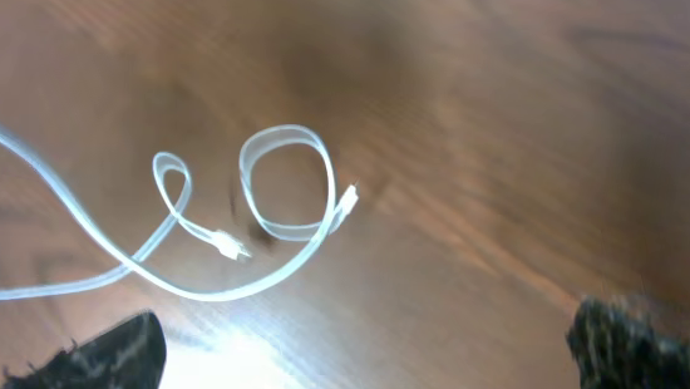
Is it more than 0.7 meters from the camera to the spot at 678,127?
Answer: No
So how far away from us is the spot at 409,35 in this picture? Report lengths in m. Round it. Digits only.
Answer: 0.41
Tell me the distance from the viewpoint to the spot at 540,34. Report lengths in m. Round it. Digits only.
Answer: 0.39
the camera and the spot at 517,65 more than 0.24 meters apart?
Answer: Yes
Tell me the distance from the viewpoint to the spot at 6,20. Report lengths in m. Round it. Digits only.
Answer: 0.46
